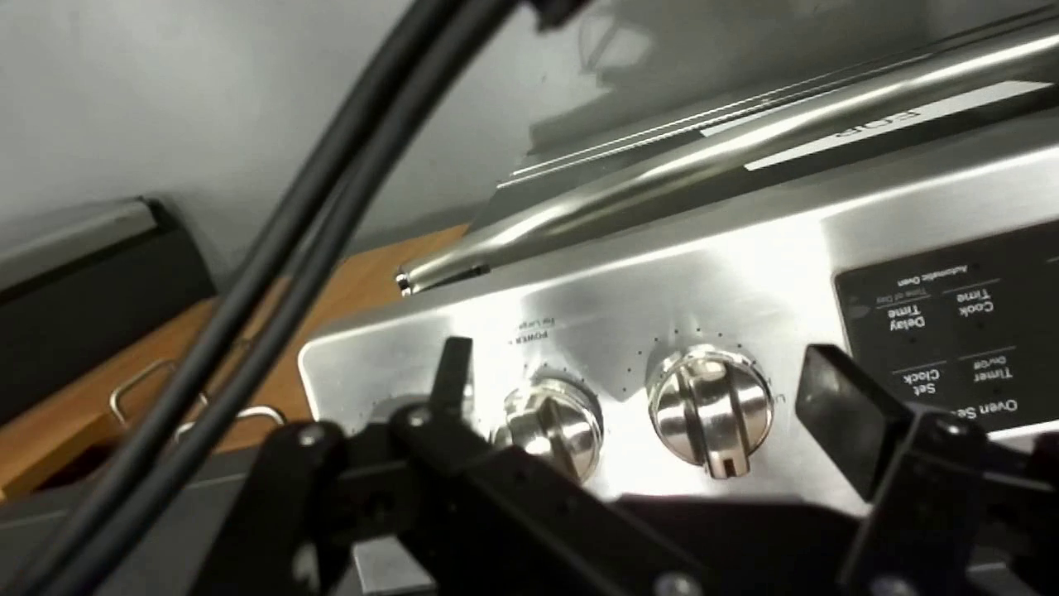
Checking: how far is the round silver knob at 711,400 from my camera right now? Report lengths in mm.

239 mm

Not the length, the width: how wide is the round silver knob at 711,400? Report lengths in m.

0.048 m

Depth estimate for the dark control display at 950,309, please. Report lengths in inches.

9.6 in

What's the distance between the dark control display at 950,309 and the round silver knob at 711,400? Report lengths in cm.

10.3 cm

